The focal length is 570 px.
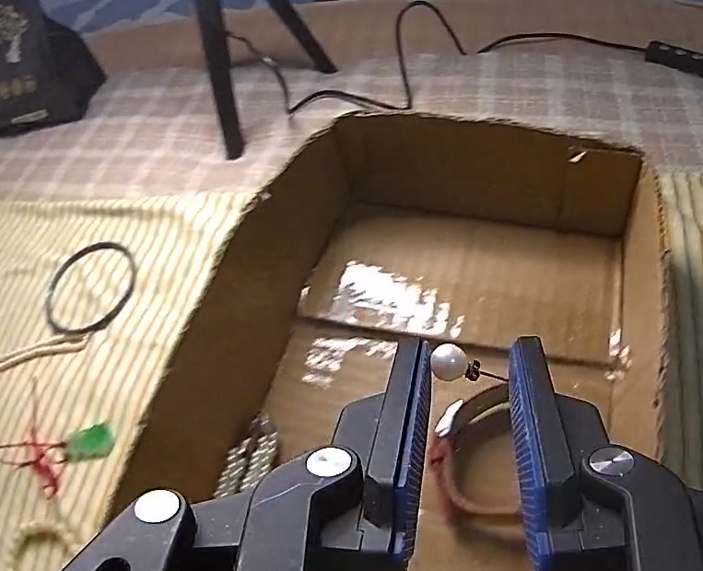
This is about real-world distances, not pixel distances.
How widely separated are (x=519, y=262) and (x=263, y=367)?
135 millimetres

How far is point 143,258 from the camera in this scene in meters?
0.342

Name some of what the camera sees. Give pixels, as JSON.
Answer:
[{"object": "cream bead bracelet", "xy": [30, 545]}]

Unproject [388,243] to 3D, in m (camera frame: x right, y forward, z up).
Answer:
(0.019, 0.299, 0.022)

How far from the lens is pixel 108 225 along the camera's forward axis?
0.367 m

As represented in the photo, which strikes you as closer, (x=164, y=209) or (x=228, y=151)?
(x=164, y=209)

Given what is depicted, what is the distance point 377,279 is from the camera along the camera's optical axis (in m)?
0.286

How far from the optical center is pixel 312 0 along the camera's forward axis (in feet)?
1.793

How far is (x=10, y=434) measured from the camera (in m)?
0.285

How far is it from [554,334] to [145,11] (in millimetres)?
627

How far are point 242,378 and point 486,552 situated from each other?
0.415 feet

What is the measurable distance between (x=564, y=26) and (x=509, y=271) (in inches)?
10.37

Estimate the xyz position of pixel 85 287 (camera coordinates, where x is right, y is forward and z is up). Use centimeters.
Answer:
(-17.2, 33.8, -0.6)

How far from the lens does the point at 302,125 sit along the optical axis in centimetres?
39.1

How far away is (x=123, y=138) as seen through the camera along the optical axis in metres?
0.433

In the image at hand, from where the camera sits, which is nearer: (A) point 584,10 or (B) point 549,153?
(B) point 549,153

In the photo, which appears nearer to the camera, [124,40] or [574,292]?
[574,292]

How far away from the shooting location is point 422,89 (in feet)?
1.271
